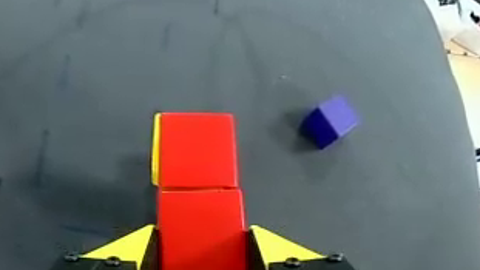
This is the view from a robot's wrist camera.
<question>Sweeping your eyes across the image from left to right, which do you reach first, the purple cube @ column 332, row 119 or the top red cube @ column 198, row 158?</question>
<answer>the top red cube</answer>
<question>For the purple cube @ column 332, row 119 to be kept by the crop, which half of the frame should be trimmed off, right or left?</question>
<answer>left</answer>
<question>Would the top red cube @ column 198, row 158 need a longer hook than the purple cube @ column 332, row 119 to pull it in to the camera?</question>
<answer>no</answer>
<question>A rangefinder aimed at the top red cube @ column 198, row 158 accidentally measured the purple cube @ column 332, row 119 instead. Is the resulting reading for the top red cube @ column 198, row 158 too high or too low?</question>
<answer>too high</answer>
